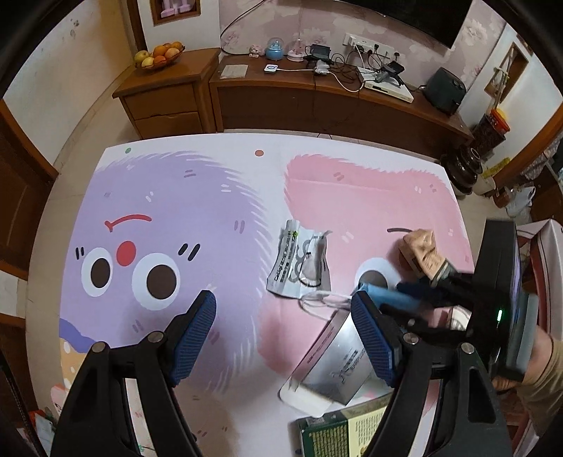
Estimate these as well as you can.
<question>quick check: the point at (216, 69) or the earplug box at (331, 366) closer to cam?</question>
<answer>the earplug box at (331, 366)</answer>
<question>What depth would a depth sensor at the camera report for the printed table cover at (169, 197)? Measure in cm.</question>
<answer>25.1 cm</answer>
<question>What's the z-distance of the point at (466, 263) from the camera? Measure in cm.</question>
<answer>25.5 cm</answer>
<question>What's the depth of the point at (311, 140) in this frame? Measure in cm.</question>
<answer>30.4 cm</answer>
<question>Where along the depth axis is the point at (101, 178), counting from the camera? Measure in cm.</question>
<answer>25.4 cm</answer>
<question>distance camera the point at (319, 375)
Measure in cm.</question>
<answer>17.3 cm</answer>
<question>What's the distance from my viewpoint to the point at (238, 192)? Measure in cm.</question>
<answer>26.0 cm</answer>
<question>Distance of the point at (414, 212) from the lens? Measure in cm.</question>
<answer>27.6 cm</answer>
